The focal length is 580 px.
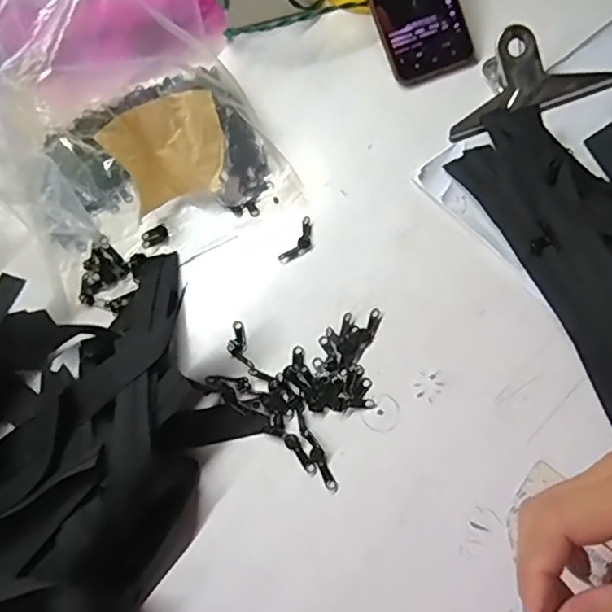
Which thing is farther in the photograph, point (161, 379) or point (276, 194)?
point (276, 194)

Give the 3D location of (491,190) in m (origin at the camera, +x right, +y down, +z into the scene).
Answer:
(0.143, -0.090, 0.433)

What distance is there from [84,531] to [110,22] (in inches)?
16.54

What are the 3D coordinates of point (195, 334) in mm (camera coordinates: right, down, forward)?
(-81, 20, 434)

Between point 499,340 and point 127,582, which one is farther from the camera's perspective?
point 499,340

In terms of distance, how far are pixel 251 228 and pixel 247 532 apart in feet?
0.738

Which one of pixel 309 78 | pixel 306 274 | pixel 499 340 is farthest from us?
pixel 309 78

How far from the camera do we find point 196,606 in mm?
362

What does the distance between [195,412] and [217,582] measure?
0.352 ft

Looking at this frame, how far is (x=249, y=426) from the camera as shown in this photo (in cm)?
40.0

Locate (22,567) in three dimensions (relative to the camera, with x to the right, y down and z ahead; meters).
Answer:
(-0.160, 0.148, 0.347)

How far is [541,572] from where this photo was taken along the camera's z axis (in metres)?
0.235

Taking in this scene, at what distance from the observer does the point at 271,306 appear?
0.435m

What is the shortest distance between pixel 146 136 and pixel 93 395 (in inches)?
7.81

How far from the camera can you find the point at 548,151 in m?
0.438

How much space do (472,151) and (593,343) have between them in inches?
7.03

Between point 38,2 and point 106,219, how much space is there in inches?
7.19

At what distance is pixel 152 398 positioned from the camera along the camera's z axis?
380 millimetres

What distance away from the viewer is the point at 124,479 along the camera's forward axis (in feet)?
1.164

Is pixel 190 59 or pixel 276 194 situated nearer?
pixel 276 194

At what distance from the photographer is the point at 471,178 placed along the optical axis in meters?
0.442

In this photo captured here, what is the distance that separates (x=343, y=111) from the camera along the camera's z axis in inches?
19.71

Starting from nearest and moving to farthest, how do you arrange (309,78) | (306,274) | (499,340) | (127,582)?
(127,582)
(499,340)
(306,274)
(309,78)
